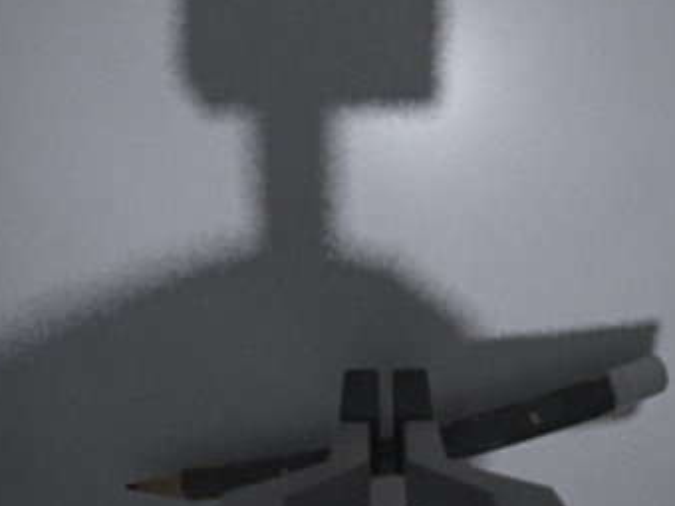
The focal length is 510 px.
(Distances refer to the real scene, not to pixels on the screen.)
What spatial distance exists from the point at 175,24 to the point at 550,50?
0.07m

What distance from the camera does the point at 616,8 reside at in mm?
81

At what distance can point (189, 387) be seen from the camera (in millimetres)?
119

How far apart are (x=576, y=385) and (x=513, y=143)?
6.0 centimetres

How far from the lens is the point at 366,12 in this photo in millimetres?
86

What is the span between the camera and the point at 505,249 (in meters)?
0.10

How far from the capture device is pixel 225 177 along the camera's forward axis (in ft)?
0.33

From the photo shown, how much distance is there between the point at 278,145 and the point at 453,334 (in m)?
0.06

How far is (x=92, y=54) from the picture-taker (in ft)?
0.30

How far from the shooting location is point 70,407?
0.13 meters

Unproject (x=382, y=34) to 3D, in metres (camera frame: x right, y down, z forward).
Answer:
(0.008, -0.040, 0.087)

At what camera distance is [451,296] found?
4.15 inches

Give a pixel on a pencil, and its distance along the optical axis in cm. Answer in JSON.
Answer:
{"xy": [455, 433], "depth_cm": 11.0}

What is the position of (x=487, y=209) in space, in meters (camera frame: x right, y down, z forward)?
(0.030, -0.008, 0.098)
